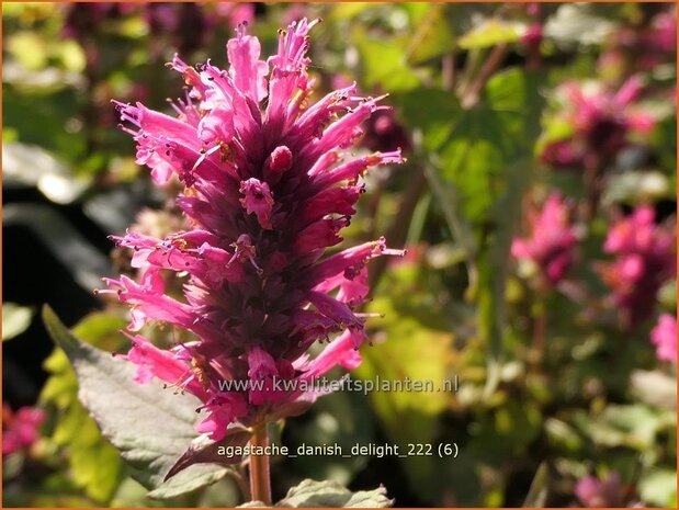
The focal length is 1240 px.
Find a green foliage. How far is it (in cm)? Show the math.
Position in the image: (137, 417)
Opposite edges: (45, 309), (199, 487)
Size in the image = √((199 - 45)² + (487 - 309)²) = 235 px
Real size ≈ 4.3 cm
Distance from the camera = focal length · real size / size in the image = 1240 · 4.3 / 235 = 22.7 cm
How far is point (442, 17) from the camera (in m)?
0.329
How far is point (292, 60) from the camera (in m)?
0.216
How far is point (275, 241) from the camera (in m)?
0.211
